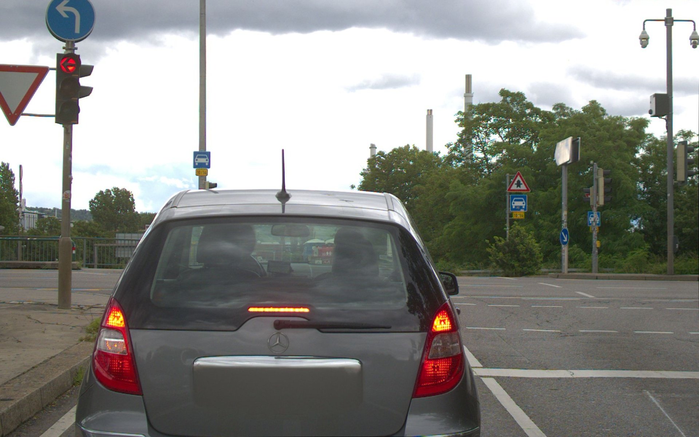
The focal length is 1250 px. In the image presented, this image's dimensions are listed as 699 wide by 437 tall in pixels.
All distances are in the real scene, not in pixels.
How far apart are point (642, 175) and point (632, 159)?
52.3 inches

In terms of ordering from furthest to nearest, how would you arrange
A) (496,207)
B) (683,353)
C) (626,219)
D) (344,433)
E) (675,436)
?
(496,207)
(626,219)
(683,353)
(675,436)
(344,433)

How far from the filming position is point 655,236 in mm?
54336

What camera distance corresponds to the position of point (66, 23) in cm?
1531

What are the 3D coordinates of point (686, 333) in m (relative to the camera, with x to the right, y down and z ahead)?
(4.31, 1.50, 15.84)

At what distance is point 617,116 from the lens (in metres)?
61.4

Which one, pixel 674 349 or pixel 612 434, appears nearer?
pixel 612 434

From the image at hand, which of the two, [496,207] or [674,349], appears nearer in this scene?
[674,349]

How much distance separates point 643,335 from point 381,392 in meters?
10.9

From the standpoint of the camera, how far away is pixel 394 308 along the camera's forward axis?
16.8ft

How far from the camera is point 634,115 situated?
59883 millimetres

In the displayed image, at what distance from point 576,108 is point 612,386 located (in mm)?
51523

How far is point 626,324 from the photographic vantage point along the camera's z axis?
16886 millimetres

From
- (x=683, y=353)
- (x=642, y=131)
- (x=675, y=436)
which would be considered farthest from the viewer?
(x=642, y=131)

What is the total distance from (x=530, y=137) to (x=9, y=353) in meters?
63.9

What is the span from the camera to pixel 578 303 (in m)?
20.5

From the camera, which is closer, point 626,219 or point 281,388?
point 281,388

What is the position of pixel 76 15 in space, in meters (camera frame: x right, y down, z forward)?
(-3.32, -2.42, 15.33)

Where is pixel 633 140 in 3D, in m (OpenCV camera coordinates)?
(13.12, -3.38, 57.20)

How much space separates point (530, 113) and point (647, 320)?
56.8 meters

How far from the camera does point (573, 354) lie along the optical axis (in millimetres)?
13046

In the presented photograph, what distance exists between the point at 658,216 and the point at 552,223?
4600mm

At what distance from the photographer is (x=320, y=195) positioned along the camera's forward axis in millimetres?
6064
